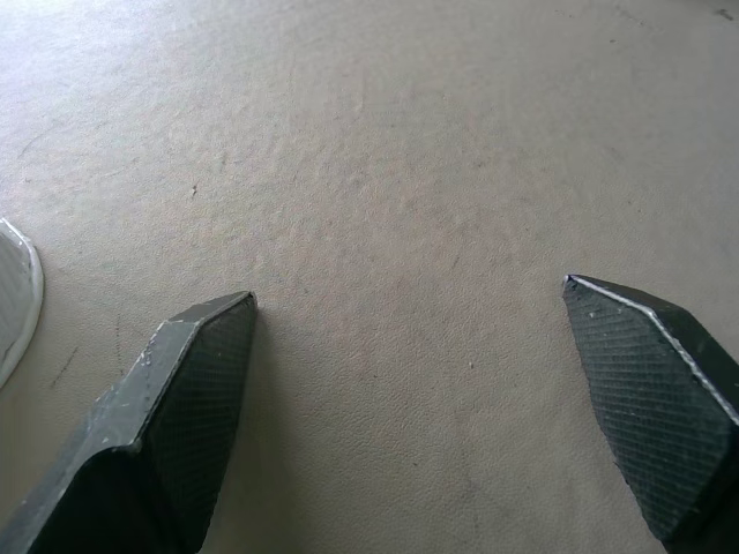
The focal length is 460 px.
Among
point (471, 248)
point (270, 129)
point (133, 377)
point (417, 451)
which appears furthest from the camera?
point (270, 129)

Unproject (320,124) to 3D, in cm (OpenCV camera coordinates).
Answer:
(-1.5, -4.9, 14.3)

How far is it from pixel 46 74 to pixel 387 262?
143 millimetres

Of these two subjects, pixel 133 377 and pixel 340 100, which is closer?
pixel 133 377

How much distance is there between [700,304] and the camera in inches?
4.21

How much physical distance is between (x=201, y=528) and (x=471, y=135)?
123mm

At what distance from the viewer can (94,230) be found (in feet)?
0.39

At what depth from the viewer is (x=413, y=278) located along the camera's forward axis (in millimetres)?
110

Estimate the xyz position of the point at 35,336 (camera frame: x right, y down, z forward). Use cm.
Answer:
(-7.6, 1.3, 10.2)

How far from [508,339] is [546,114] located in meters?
0.09

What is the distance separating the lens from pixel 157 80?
155mm

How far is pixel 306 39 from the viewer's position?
170mm

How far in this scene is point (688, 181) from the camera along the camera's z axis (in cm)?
12.8

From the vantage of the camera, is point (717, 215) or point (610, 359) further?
point (717, 215)

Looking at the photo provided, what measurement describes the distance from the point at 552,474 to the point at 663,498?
0.02 m

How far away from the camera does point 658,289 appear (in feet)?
0.36

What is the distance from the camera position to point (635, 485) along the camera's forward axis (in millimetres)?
73

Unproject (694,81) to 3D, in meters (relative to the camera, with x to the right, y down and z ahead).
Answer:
(0.113, -0.069, 0.156)

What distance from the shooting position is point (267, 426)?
0.09m

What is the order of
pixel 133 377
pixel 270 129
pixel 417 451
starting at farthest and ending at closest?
pixel 270 129 > pixel 417 451 > pixel 133 377

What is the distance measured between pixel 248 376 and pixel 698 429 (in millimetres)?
79

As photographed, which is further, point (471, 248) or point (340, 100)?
point (340, 100)
